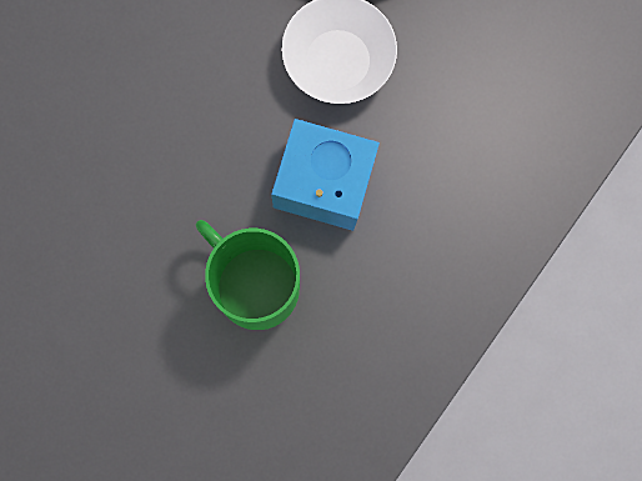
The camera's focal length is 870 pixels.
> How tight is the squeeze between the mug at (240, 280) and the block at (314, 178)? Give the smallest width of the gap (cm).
4.2 cm
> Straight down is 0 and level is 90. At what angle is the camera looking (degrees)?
10 degrees
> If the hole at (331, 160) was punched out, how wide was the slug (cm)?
3.9 cm
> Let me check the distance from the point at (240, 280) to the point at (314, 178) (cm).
13.1 cm
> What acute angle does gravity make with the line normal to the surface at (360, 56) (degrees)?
0 degrees
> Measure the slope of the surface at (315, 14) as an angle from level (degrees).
53 degrees
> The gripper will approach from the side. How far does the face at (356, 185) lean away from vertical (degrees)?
90 degrees
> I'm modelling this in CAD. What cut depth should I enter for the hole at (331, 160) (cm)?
0.5 cm
